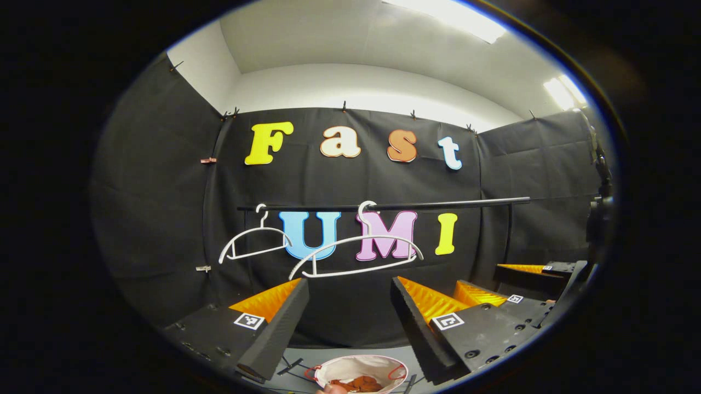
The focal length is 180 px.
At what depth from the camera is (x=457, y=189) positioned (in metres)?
1.017

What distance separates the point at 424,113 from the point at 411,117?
16.4cm

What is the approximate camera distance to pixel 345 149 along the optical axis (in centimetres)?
99.9

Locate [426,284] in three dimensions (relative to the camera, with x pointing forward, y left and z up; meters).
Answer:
(0.946, -0.507, -0.627)

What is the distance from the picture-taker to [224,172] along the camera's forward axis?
0.901 m

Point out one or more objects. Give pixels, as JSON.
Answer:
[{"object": "laundry hamper", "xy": [358, 367]}]

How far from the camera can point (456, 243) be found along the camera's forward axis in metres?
0.981

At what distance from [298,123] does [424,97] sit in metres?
1.040

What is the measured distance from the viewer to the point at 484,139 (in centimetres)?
101.3

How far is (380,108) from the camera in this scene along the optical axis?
44.10 inches

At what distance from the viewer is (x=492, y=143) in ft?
3.044

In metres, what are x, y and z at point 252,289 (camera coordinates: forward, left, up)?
(0.856, 0.619, -0.646)

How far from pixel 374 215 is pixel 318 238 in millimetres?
344

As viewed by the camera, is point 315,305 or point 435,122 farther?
point 435,122

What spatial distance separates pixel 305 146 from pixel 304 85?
0.710 m

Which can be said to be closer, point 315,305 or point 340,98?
point 315,305

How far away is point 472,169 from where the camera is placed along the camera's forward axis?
1.041 m

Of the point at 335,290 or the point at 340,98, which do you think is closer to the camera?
the point at 335,290
